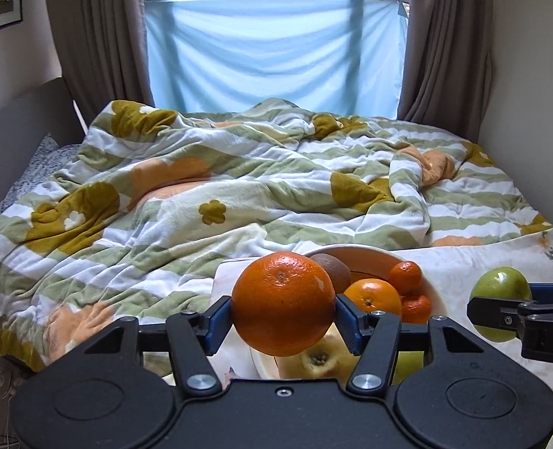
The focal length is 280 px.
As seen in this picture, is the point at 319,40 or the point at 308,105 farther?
the point at 308,105

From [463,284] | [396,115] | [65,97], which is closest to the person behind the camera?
[463,284]

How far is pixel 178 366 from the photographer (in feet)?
0.217

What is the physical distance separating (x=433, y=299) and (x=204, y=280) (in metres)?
0.411

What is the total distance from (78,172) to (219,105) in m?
0.817

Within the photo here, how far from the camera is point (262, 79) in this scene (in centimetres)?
124.1

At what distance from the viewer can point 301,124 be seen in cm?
97.4

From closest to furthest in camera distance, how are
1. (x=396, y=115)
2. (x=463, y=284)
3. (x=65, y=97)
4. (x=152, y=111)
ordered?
(x=463, y=284) → (x=152, y=111) → (x=65, y=97) → (x=396, y=115)

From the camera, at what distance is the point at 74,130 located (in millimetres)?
1057

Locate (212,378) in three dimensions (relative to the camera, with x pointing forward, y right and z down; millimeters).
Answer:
(62, -16, 39)

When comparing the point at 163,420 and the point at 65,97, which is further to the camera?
the point at 65,97

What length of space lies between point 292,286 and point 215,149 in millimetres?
697

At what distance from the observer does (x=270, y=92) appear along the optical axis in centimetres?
128.2

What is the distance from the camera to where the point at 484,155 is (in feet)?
2.946

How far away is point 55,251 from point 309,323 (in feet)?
2.365

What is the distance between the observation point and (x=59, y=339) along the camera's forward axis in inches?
16.10

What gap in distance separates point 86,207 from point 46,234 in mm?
145

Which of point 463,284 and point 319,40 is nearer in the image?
point 463,284

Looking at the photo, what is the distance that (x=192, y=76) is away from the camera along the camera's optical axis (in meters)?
1.211

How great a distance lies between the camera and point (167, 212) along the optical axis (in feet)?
2.022

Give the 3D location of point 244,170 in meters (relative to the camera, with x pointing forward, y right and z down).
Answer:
(0.777, -0.089, -0.151)

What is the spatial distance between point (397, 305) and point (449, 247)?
204mm

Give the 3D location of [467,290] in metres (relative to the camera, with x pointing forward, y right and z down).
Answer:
(0.273, 0.230, 0.077)
